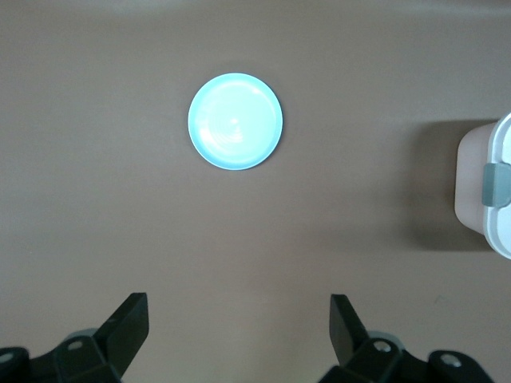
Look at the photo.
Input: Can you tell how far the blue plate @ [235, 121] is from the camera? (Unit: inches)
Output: ~24.1 in
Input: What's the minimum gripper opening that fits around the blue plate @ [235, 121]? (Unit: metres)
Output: ~0.187 m
